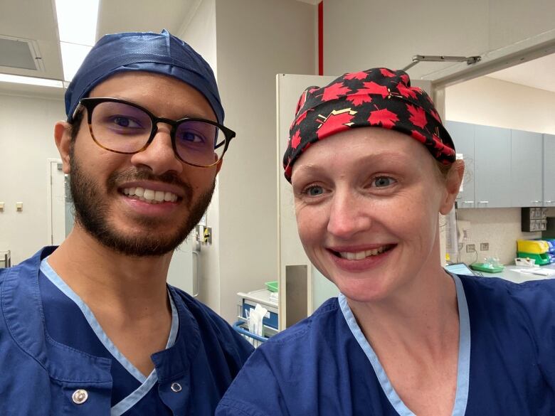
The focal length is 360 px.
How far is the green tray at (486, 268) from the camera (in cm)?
378.8
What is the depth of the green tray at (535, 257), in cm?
421.1
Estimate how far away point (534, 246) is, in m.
4.23
